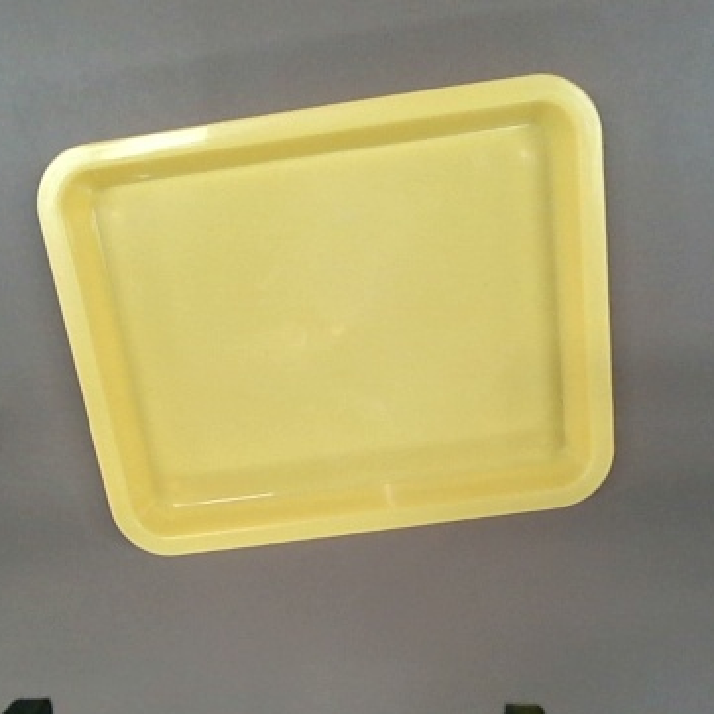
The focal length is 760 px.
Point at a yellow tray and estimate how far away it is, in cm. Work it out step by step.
Position in the image: (333, 313)
Edge pixels: (73, 360), (609, 282)
Apparent span = sqrt((609 - 73)^2 + (360 - 282)^2) = 542 px
True span: about 33.4 cm
Depth = focal length * true span / apparent span = 760 * 33.4 / 542 = 46.8 cm
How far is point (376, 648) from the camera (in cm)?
56.7
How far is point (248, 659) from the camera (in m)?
0.57
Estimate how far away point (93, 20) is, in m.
0.45
